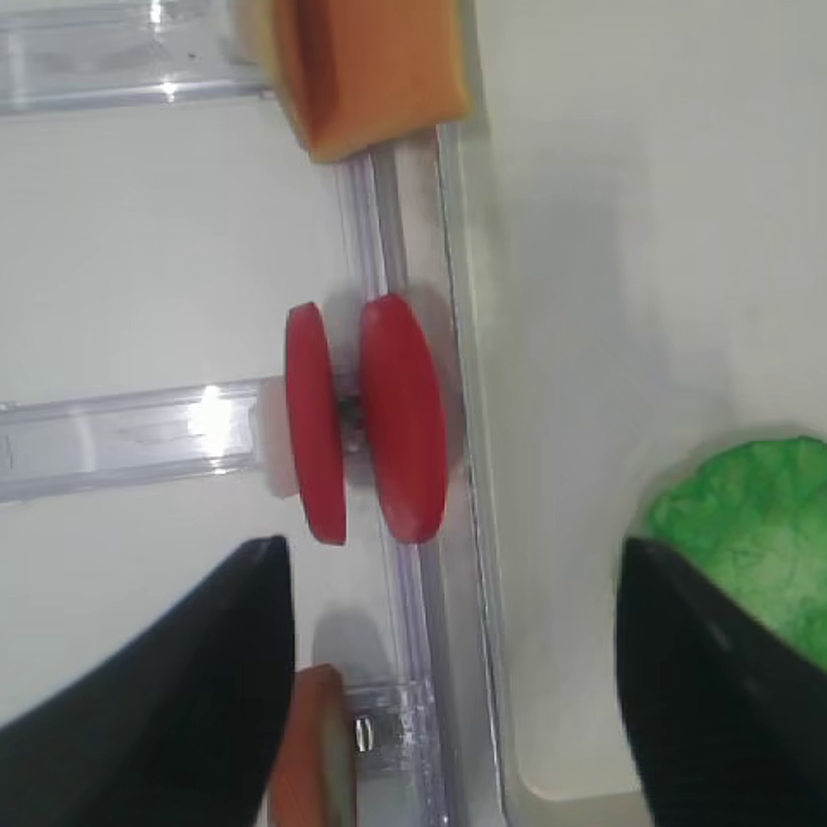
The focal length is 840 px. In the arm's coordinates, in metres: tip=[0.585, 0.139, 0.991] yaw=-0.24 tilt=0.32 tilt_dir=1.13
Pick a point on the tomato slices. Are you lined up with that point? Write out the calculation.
Tomato slices: pixel (373, 422)
Spot straight below the gripper: (421, 447)
Error right in the picture ≈ -0.015 m
Error up in the picture ≈ 0.003 m
Picture right, in the arm's axes = (cos(yaw), sin(yaw)) = (cos(-0.24), sin(-0.24)) = (0.971, -0.238)
Picture up, in the arm's axes = (-sin(yaw), cos(yaw)) = (0.238, 0.971)
Move = error right * picture right + error up * picture up = -0.015 * (0.971, -0.238) + 0.003 * (0.238, 0.971) = (-0.014, 0.006) m
Goal = tip + move = (0.585, 0.139) + (-0.014, 0.006) = (0.571, 0.145) m
Length of the move = sqrt((-0.014)^2 + 0.006^2) = 0.015 m
Lined up (within 0.02 m)? 0.015 < 0.02, so yes
